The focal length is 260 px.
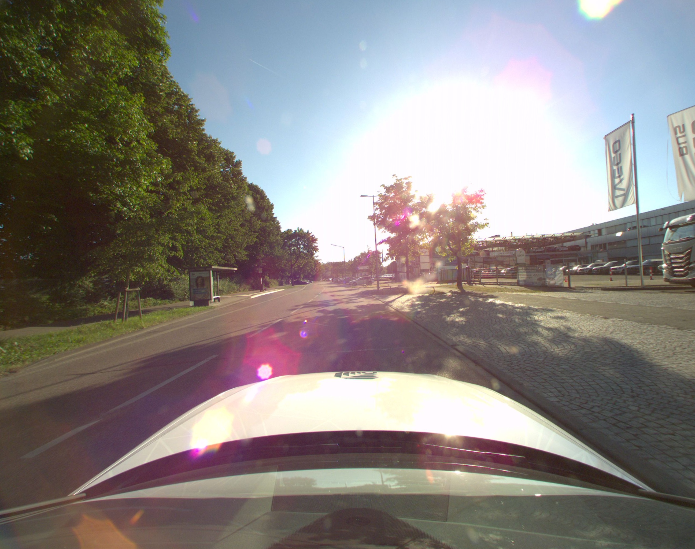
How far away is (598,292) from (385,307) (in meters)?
11.1

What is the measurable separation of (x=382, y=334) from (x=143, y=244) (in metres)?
9.20

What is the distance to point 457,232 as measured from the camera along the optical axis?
25.4 meters

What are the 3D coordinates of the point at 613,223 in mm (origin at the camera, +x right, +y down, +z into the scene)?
(60275, -11243, 59969)

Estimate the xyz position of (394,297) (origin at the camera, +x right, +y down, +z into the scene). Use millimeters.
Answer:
(2913, 1655, 18120)

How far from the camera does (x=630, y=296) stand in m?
10.2

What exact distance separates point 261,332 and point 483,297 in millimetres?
11113

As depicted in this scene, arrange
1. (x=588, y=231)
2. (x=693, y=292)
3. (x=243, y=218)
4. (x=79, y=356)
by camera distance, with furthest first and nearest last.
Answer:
(x=588, y=231) > (x=243, y=218) > (x=693, y=292) > (x=79, y=356)

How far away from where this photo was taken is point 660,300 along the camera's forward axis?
29.4 ft

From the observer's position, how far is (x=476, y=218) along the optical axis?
24.1 metres

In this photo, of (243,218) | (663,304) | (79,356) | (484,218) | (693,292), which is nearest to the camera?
(79,356)

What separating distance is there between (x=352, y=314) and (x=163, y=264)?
713 cm

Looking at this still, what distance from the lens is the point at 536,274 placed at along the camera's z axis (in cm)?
1847

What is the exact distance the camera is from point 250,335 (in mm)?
7074

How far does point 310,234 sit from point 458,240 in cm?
4066

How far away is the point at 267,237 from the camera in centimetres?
4027

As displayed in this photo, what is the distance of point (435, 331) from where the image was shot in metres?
6.78

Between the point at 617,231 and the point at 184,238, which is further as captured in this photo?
the point at 617,231

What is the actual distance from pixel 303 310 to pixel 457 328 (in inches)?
287

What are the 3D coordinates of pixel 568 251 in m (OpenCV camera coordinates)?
(48.21, -4.77, 58.10)

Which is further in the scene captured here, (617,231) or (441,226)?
(617,231)

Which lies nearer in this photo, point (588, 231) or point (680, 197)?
point (680, 197)

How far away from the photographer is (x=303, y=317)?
9895 mm
